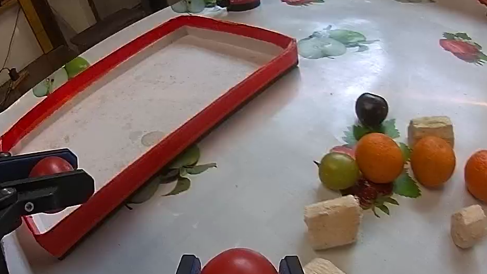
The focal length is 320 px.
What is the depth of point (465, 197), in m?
0.19
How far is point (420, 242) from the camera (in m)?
0.18
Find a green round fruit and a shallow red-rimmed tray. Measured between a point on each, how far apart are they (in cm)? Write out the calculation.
Green round fruit: pixel (338, 169), depth ≈ 20.4 cm
Shallow red-rimmed tray: pixel (172, 82), depth ≈ 34.2 cm
Offset across the image ≈ 17.2 cm
Depth offset = 34.2 − 20.4 = 13.8 cm
Total distance = √(offset across the image² + depth offset²) = √(17.2² + 13.8²) = 22.1 cm
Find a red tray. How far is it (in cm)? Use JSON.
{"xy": [59, 238], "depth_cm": 20.4}
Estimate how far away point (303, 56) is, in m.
0.34
